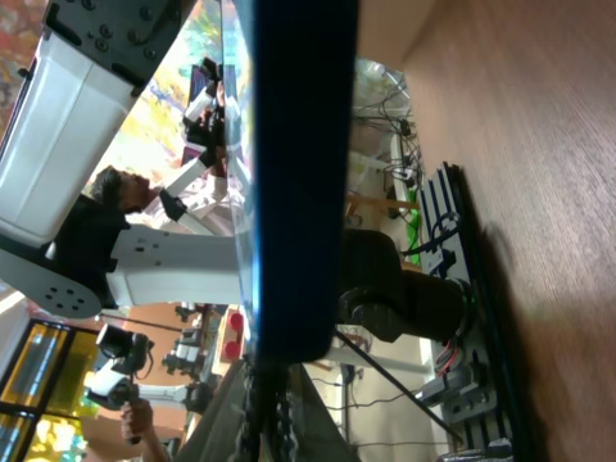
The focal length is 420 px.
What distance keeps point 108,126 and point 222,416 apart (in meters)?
0.24

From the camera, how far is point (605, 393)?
0.30 metres

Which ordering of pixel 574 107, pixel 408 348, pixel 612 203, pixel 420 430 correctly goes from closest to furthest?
pixel 612 203 → pixel 574 107 → pixel 420 430 → pixel 408 348

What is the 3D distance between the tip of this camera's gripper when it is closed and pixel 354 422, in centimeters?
231.1

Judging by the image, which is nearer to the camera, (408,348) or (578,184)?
(578,184)

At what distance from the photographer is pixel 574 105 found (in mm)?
394

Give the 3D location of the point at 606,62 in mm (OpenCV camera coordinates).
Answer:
(252, -143, 374)

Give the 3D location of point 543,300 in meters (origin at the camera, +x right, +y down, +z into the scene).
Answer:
(0.200, 0.060, 0.372)

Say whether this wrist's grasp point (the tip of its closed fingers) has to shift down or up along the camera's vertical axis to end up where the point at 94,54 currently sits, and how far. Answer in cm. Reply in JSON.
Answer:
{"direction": "up", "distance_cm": 13.4}

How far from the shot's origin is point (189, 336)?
7.879ft

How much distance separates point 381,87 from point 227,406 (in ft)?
8.88

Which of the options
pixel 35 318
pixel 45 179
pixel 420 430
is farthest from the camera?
pixel 35 318

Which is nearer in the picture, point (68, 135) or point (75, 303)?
point (68, 135)

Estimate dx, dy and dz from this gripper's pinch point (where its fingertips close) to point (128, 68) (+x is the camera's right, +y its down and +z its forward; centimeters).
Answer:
(-9.4, -12.7, 13.4)

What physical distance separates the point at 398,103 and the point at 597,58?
2353 millimetres

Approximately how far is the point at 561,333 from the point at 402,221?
2006 millimetres

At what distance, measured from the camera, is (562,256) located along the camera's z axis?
365 millimetres

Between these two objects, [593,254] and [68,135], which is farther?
[593,254]

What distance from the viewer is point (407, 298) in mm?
385

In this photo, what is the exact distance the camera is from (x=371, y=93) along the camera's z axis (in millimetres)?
2591

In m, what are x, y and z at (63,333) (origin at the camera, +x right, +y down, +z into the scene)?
(-2.385, 0.997, 3.850)

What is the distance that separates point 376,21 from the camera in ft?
2.45

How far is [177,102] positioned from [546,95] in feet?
8.57

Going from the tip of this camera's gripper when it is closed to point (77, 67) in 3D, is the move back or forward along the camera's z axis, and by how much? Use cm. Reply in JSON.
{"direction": "forward", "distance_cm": 13.3}

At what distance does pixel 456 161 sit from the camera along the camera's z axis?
1.814 ft

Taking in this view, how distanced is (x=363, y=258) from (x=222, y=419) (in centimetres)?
31.6

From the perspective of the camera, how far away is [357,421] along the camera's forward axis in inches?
84.78
